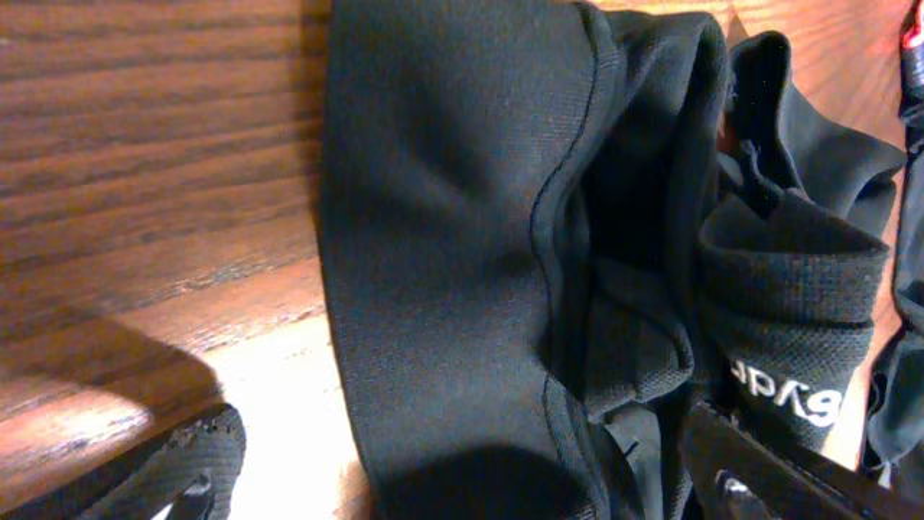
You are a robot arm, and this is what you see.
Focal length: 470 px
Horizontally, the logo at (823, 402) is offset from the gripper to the right.
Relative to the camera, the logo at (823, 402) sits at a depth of 9.3cm.
